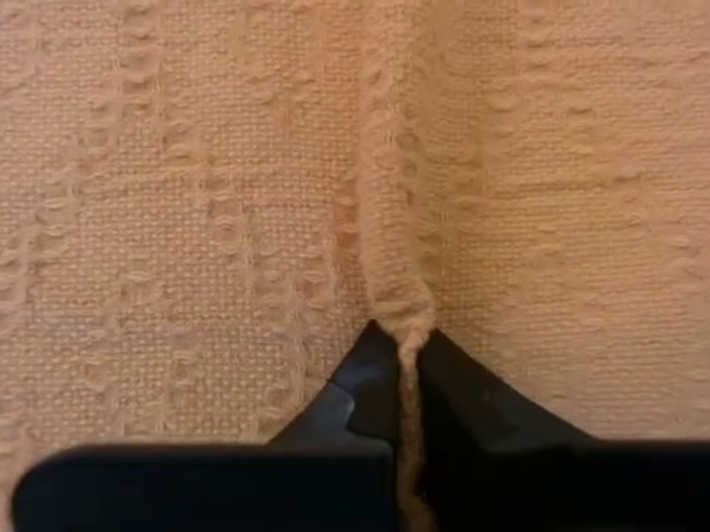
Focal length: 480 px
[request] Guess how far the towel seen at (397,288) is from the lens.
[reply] approximately 10.2 cm
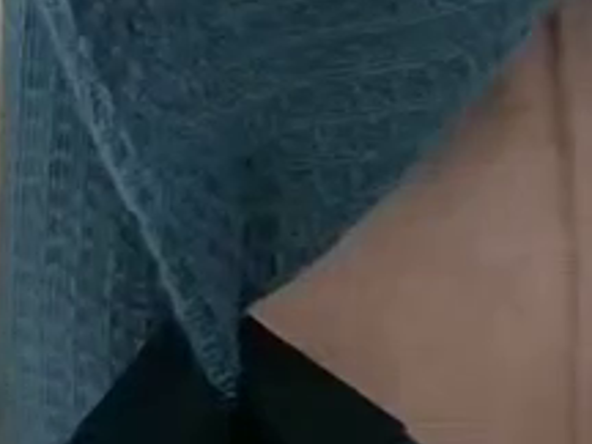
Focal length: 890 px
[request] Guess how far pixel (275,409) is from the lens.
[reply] approximately 8.0 cm
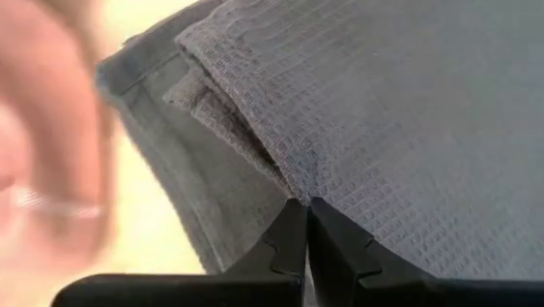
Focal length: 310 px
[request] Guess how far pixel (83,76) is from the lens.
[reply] approximately 16.1 cm
